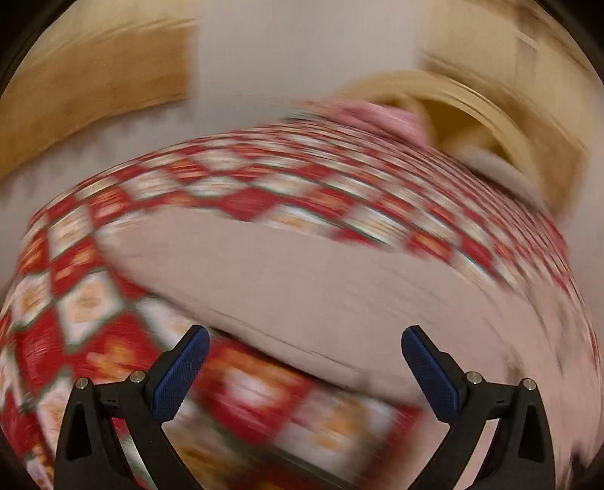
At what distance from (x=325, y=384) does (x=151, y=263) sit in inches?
7.87

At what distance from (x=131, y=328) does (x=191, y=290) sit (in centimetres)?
6.9

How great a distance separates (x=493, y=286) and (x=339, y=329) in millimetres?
285

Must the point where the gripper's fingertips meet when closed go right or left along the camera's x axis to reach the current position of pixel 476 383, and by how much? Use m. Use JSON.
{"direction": "right", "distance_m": 0.060}

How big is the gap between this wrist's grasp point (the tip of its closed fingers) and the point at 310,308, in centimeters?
6.1

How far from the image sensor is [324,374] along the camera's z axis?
152 millimetres

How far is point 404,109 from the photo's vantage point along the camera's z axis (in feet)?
3.97

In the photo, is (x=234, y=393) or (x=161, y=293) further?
(x=161, y=293)

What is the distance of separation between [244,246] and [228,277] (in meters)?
0.05

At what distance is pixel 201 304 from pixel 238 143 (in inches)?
22.16

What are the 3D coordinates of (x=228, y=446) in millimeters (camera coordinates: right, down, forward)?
(-51, 123, 110)

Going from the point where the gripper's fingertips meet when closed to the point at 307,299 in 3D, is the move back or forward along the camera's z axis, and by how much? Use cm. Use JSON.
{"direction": "forward", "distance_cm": 6.7}

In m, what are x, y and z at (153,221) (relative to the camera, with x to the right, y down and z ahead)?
(-0.190, -0.048, 0.244)

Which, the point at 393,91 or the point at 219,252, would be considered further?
the point at 393,91

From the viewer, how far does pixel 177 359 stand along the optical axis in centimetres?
7.4

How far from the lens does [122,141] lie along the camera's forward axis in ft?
2.72

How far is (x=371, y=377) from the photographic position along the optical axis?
146 mm

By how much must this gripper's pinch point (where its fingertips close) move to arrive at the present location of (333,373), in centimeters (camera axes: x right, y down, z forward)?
(2.0, 4.6, 2.0)

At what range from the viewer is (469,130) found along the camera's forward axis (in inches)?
40.47

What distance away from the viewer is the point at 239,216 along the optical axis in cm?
31.1

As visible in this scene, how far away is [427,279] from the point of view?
0.21 meters

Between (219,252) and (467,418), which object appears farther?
(219,252)

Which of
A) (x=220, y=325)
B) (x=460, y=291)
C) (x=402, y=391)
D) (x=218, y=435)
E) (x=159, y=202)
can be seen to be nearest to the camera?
(x=218, y=435)

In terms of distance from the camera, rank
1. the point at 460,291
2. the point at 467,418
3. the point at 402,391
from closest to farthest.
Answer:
the point at 467,418
the point at 402,391
the point at 460,291

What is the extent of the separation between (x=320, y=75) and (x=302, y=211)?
1.72 meters

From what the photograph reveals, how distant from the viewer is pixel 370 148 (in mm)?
766

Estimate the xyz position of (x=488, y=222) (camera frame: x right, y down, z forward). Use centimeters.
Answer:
(48.5, -9.9, 46.9)
